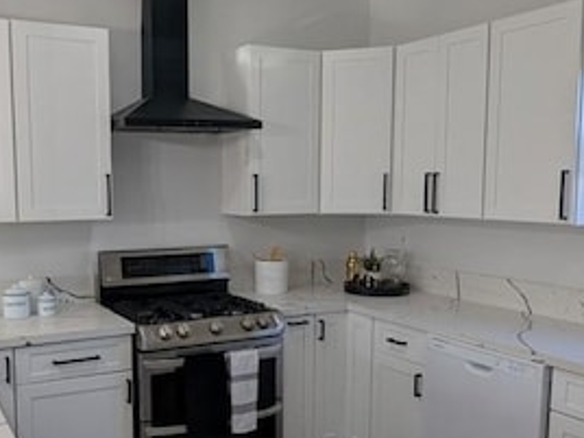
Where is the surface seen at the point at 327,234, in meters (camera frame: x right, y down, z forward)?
(0.22, 0.11, 4.28)

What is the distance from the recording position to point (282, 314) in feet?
11.0

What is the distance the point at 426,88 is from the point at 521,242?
963 millimetres

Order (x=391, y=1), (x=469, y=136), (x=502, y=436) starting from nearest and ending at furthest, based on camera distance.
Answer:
1. (x=502, y=436)
2. (x=469, y=136)
3. (x=391, y=1)

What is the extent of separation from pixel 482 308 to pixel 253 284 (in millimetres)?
1331

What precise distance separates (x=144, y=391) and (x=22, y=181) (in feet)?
3.84

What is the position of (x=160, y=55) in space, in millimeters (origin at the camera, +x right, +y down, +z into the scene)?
(-728, -883, 3428)

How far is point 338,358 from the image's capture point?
140 inches

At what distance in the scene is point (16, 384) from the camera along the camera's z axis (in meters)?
2.64

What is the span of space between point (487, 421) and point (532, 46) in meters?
1.67

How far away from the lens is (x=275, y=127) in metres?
3.69

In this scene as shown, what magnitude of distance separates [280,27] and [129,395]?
2427mm

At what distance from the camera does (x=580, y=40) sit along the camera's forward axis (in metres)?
2.84

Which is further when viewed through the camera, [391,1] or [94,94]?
[391,1]

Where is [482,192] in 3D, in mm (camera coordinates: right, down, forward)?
(921, -122, 3282)

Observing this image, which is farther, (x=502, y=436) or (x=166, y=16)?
(x=166, y=16)

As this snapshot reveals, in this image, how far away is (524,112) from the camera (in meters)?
3.08

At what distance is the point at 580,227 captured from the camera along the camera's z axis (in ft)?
10.5

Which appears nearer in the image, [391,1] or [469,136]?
[469,136]

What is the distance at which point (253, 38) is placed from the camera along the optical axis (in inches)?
156

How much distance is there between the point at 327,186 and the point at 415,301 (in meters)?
0.83

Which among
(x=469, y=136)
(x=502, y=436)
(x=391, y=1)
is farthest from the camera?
(x=391, y=1)

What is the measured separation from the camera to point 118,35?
350 centimetres
